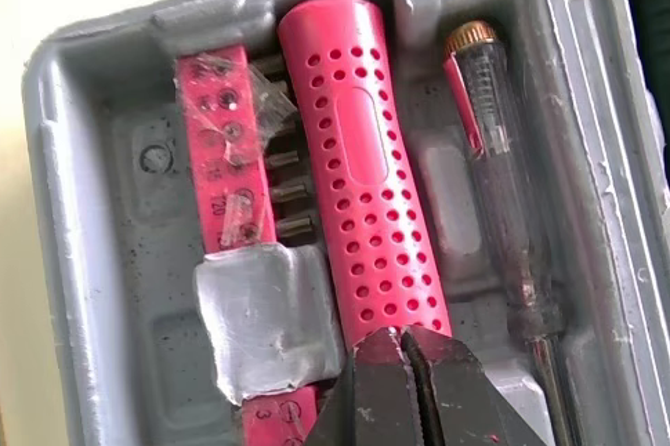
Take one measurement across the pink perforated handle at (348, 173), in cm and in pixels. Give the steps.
True size ≈ 2.1 cm
Opposite edges: (315, 181), (408, 161)
Size in pixels = √((408 - 315)² + (181 - 161)²) = 95 px
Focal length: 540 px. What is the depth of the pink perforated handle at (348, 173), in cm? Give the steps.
Depth = focal length × true size / size in pixels = 540 × 2.1 / 95 = 11.9 cm
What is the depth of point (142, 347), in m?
0.126
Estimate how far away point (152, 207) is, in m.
0.129
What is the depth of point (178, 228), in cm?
12.8
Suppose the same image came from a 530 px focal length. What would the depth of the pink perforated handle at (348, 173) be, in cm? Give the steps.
Depth = focal length × true size / size in pixels = 530 × 2.1 / 95 = 11.7 cm
